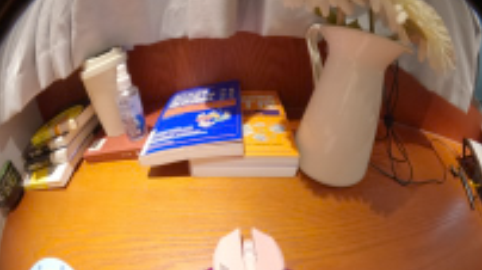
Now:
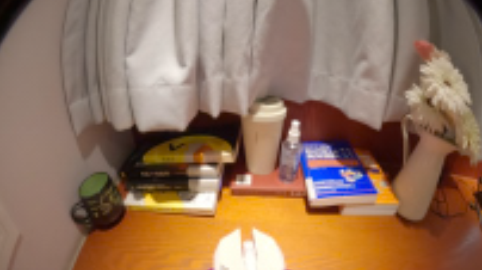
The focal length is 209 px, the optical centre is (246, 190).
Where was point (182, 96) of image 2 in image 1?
[18, 84]
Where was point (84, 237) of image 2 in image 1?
[4, 219]
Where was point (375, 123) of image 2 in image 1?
[213, 29]
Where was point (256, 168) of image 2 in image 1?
[109, 130]
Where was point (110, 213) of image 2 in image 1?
[12, 194]
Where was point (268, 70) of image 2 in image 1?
[92, 25]
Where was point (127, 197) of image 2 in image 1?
[26, 177]
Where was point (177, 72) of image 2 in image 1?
[17, 66]
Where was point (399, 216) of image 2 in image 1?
[306, 178]
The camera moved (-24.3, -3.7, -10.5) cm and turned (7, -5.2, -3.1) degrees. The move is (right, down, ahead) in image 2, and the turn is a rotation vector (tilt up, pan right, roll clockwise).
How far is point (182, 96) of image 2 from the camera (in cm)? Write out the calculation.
In image 1: (18, 84)
Lens distortion: too large to triangulate
Depth by eye ≈ 25.3 cm
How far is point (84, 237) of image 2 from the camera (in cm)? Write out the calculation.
In image 1: (4, 219)
Lens distortion: too large to triangulate
Depth by eye ≈ 35.3 cm
